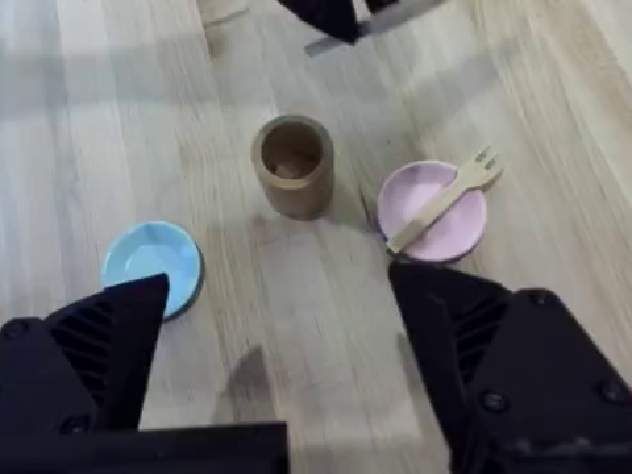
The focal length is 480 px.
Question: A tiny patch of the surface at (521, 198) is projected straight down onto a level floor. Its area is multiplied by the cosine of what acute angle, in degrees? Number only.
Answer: 0

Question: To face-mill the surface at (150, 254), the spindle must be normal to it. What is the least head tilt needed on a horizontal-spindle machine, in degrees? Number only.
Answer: 88

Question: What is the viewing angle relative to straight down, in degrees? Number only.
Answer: 16

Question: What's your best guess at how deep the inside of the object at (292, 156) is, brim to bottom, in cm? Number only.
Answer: 4.7

